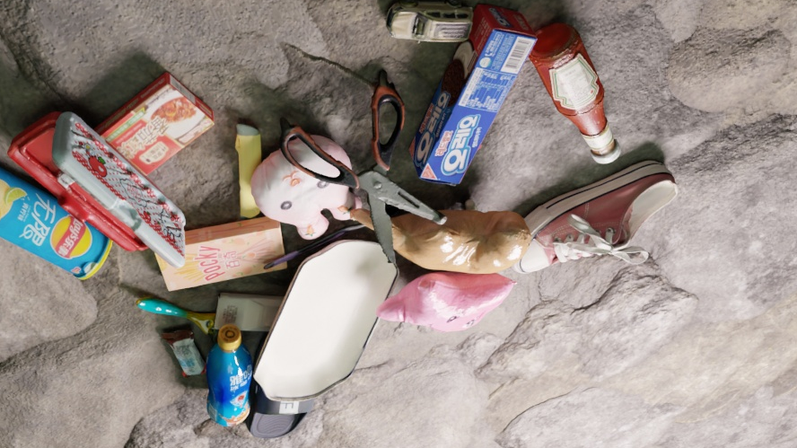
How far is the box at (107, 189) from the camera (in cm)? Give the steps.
Opposite edges: (29, 126), (184, 264)
Real span across the line of sight: about 21.9 cm
Apparent span = sqrt((184 - 29)^2 + (264 - 126)^2) = 208 px
Focal length: about 820 px
Depth = focal length * real span / apparent span = 820 * 21.9 / 208 = 86.3 cm
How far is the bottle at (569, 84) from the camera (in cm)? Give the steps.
Opposite edges: (544, 26), (612, 162)
Real span across the line of sight: about 17.4 cm
Apparent span = sqrt((612 - 544)^2 + (162 - 26)^2) = 152 px
Depth = focal length * real span / apparent span = 820 * 17.4 / 152 = 93.9 cm
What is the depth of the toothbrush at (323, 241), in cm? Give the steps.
Opposite edges: (267, 268), (394, 207)
Real span across the line of sight: about 17.8 cm
Apparent span = sqrt((394 - 267)^2 + (268 - 207)^2) = 141 px
Depth = focal length * real span / apparent span = 820 * 17.8 / 141 = 103.5 cm
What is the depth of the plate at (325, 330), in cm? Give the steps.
Opposite edges: (361, 240), (288, 402)
Real span across the line of sight: about 23.7 cm
Apparent span = sqrt((361 - 288)^2 + (402 - 240)^2) = 178 px
Depth = focal length * real span / apparent span = 820 * 23.7 / 178 = 109.2 cm
